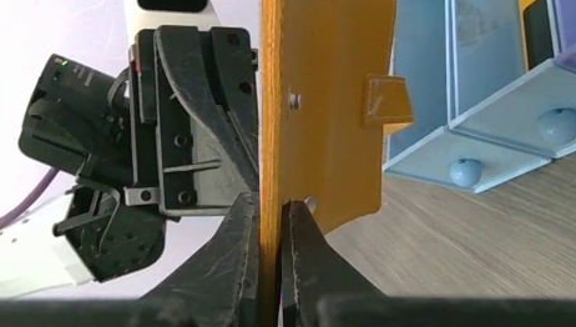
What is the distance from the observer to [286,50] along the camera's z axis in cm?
12.1

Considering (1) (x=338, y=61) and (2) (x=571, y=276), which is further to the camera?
(2) (x=571, y=276)

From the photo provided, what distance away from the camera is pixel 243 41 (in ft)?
0.978

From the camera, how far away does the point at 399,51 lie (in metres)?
0.400

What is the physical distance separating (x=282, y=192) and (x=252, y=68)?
185 mm

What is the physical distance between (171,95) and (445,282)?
241 mm

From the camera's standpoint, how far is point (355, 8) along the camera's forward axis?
165mm

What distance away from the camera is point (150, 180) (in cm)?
29.4

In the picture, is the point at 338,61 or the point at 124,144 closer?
the point at 338,61

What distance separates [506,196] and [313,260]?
292mm

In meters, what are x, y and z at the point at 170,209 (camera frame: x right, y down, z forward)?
(-0.060, 0.023, 0.275)

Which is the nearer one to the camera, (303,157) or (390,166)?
(303,157)

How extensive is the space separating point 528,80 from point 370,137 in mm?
108

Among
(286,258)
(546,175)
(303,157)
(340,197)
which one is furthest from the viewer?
(546,175)

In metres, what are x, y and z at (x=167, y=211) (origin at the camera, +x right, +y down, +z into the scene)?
(-0.061, 0.024, 0.274)

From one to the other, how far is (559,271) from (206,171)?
20.3cm

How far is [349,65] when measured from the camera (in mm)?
165

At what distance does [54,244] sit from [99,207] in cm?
4.2

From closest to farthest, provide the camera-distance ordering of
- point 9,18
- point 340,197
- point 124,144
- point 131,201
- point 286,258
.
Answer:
1. point 286,258
2. point 340,197
3. point 131,201
4. point 124,144
5. point 9,18

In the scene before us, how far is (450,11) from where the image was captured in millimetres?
329

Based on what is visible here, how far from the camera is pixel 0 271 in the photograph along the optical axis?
15.63 inches

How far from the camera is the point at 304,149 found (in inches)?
5.50

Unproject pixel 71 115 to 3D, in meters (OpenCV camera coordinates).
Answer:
(-0.139, -0.031, 0.344)
